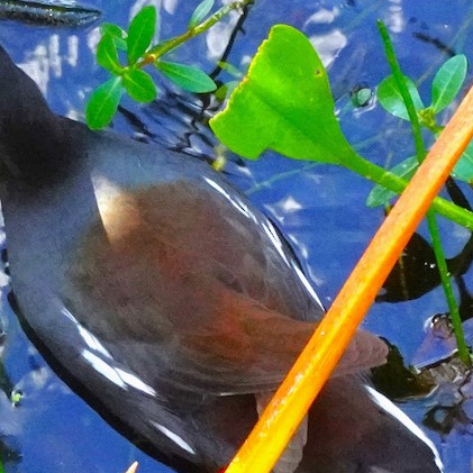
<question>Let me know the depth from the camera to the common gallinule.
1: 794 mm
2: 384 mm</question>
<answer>1</answer>
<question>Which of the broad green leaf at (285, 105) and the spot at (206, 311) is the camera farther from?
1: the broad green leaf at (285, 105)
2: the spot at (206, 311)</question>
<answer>2</answer>
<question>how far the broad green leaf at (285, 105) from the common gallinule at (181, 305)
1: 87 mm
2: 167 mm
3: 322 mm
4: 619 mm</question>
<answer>2</answer>
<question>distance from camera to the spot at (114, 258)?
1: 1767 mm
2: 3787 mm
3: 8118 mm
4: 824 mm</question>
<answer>4</answer>
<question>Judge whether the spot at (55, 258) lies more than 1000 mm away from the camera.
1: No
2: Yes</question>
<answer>1</answer>
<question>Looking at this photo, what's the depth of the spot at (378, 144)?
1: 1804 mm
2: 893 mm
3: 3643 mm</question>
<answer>2</answer>
